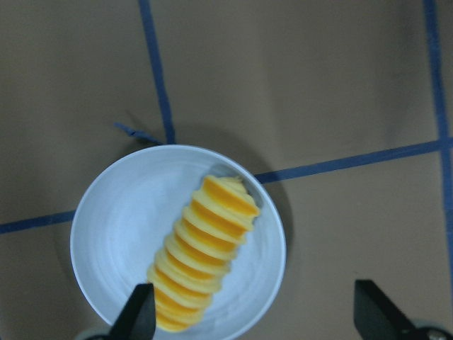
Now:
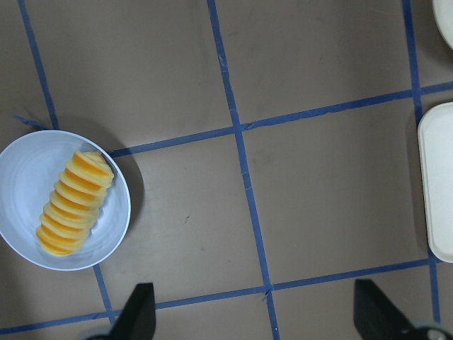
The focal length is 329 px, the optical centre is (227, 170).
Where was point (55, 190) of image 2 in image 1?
[176, 235]
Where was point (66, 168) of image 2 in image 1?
[194, 202]
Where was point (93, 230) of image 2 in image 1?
[217, 291]
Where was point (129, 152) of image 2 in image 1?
[277, 178]
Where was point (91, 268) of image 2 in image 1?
out of view
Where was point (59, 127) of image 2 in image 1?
[176, 139]
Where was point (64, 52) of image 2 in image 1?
[191, 30]
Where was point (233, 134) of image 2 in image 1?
[436, 152]
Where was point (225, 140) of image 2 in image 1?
[422, 160]
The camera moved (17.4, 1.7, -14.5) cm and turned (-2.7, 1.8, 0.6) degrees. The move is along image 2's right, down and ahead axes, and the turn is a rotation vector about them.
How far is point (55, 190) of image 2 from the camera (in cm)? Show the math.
Same point in image 1: (176, 235)
Lens distortion: small
Without the rotation = (176, 235) rotated by (2.7, -1.8, -0.6) degrees = (166, 220)
Disparity in x = 166 - 55 = 111 px
Pixels from centre = 166 - 227 = -61 px
Depth = (focal length * move right - pixels from centre * move ahead) / disparity = (329 * 17.4 - (-61) * (-14.5)) / 111 = (5724.6 - 884.5) / 111 = 4840.1 / 111 = 43.6 cm
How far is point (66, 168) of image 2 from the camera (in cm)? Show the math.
Same point in image 1: (194, 202)
Lens distortion: small
Without the rotation = (194, 202) rotated by (2.7, -1.8, -0.6) degrees = (184, 187)
Disparity in x = 184 - 66 = 118 px
Pixels from centre = 184 - 227 = -43 px
Depth = (focal length * move right - pixels from centre * move ahead) / disparity = (329 * 17.4 - (-43) * (-14.5)) / 118 = (5724.6 - 623.5) / 118 = 5101.1 / 118 = 43.2 cm
